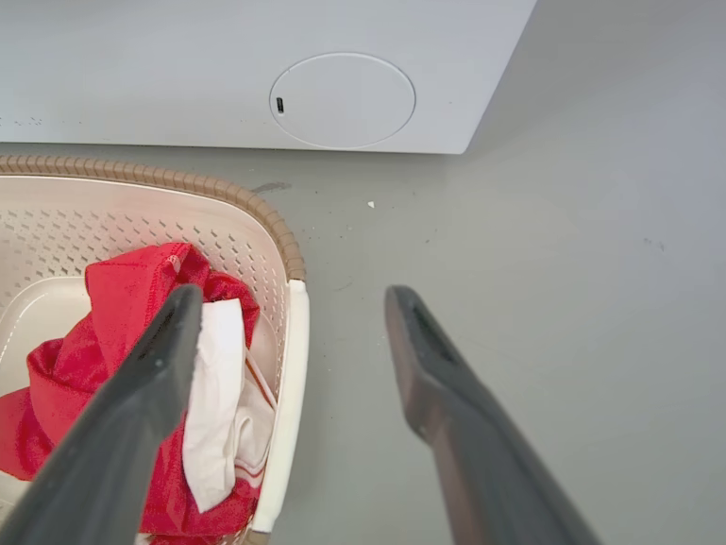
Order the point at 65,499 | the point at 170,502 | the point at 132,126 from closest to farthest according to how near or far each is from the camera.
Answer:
1. the point at 65,499
2. the point at 170,502
3. the point at 132,126

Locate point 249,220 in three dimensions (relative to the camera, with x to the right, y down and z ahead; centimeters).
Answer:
(-6.9, -3.2, 27.7)

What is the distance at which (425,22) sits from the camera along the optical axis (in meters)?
0.307

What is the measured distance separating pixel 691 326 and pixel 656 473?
124 millimetres

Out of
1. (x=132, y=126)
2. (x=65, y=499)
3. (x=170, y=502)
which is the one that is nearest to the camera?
(x=65, y=499)

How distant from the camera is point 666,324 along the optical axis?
415mm

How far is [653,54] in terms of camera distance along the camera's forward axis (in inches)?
20.74

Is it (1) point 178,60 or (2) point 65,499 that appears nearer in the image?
(2) point 65,499

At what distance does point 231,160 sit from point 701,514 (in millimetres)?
472

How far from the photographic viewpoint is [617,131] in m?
0.486

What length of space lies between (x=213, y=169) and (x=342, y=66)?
0.173m

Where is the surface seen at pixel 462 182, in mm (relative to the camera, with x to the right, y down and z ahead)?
(90, -84, 456)

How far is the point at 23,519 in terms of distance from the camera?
0.055 meters

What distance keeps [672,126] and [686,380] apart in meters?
0.246

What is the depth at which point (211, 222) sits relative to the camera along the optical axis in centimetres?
29.3

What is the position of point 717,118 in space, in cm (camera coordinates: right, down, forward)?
(33.8, -14.8, 49.7)

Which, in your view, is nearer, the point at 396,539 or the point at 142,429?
the point at 142,429

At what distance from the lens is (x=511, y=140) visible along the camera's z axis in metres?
0.476

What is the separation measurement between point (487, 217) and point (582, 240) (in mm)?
82

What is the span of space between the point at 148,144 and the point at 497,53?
0.998ft

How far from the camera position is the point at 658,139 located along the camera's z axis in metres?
0.484

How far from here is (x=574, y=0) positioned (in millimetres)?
555
